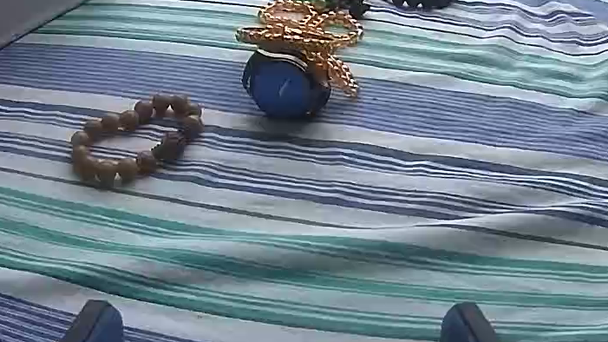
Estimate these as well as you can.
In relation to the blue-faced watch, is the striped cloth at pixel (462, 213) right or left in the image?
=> right
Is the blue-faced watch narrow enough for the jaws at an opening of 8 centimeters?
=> Yes.
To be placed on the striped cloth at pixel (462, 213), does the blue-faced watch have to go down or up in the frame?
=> down
